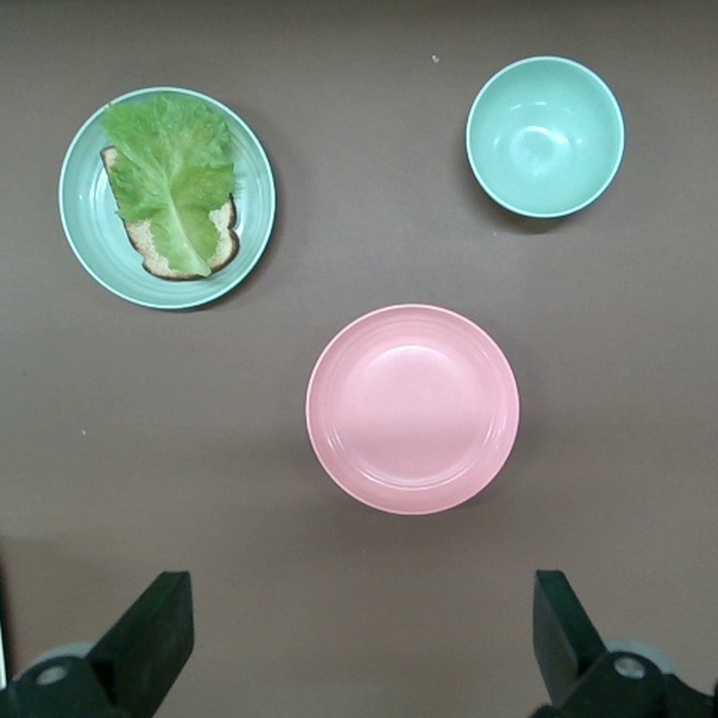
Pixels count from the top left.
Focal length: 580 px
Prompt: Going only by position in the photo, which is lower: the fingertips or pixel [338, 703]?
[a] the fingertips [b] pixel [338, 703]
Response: [b] pixel [338, 703]

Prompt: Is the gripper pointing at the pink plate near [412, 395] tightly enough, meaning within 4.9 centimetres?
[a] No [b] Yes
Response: [b] Yes

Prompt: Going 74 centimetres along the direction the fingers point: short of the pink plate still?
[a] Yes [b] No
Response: [b] No

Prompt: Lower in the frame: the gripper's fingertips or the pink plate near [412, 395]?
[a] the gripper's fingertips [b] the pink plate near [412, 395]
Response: [a] the gripper's fingertips

